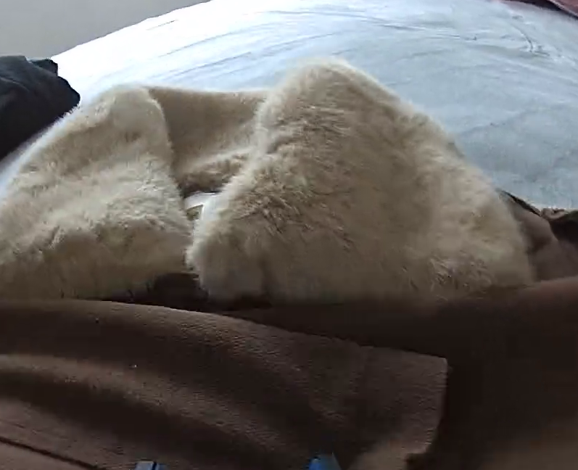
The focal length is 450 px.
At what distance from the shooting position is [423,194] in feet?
0.500

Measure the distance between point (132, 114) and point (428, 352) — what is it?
0.692 ft

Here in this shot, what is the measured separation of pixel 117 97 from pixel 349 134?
0.166 m

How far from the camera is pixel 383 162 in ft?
0.524

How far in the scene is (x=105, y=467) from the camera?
0.106 meters

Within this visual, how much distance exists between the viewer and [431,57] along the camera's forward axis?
1.533ft

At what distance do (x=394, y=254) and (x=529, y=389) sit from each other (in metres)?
0.059

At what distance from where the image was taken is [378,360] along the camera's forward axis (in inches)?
4.81

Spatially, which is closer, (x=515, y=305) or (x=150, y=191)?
(x=515, y=305)

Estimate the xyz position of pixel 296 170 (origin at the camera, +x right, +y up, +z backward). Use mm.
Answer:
(3, 22, -152)

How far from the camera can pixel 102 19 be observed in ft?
5.983

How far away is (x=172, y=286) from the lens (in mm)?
163

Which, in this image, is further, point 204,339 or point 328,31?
point 328,31

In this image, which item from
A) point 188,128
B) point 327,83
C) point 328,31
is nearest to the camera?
point 327,83

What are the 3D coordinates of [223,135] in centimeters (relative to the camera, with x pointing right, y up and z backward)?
(-3.9, 6.2, -27.1)

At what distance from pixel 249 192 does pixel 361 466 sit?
95 mm

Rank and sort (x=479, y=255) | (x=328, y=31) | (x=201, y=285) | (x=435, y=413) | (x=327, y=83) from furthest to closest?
(x=328, y=31) → (x=327, y=83) → (x=201, y=285) → (x=479, y=255) → (x=435, y=413)

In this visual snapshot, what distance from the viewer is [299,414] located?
0.369ft

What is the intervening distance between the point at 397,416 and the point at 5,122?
52.7 centimetres

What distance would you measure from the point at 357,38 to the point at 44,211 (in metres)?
0.498

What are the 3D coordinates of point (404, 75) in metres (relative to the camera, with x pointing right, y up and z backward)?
(0.114, 0.164, -0.416)

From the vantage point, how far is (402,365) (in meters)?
0.121

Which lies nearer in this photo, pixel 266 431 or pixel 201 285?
pixel 266 431
